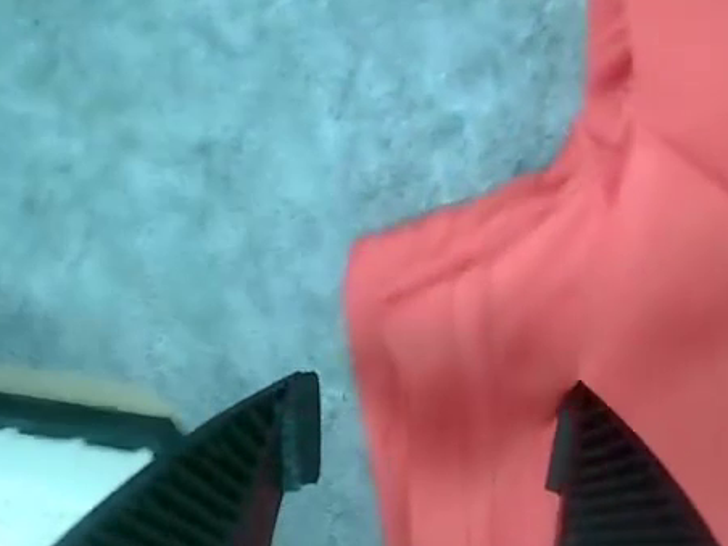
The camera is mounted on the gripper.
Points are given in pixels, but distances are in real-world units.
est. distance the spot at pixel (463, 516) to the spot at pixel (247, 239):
3.1 inches.
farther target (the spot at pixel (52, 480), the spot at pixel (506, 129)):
The spot at pixel (52, 480).
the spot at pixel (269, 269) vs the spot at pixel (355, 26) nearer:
The spot at pixel (355, 26).
